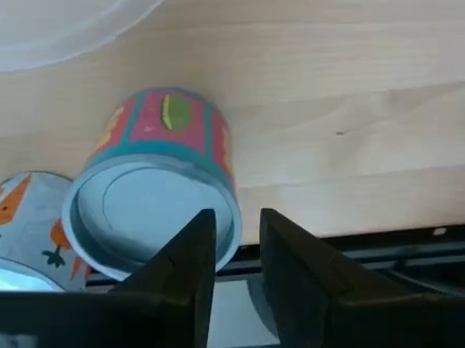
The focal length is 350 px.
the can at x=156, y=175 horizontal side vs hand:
Left.
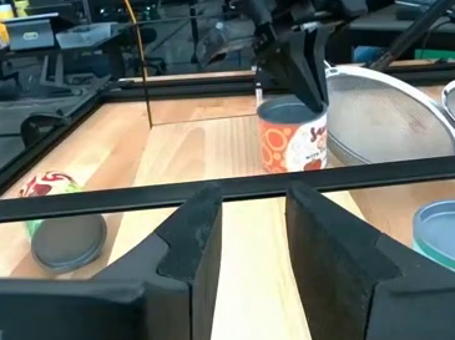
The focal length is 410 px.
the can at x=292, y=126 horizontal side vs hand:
Right.
